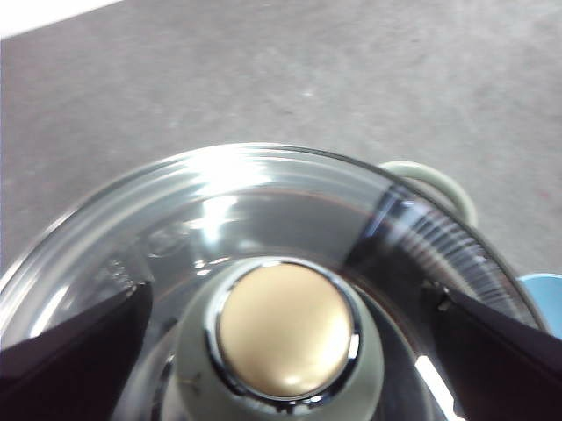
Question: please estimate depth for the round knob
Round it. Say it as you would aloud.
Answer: twelve centimetres

